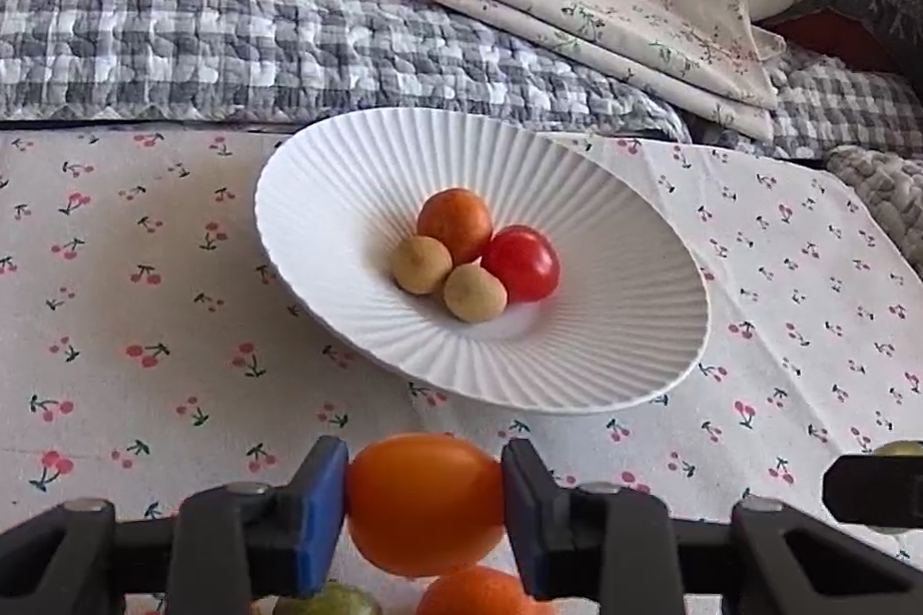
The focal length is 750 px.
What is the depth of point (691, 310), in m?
0.332
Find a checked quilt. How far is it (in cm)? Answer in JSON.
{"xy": [36, 7], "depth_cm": 39.0}
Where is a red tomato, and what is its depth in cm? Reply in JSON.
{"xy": [522, 262], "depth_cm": 34.5}
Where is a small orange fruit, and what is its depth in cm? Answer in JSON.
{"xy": [482, 613], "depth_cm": 20.1}
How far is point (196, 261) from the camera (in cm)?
33.6
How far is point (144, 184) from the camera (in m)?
0.371
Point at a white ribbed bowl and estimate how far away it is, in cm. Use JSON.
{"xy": [637, 348], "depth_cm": 31.7}
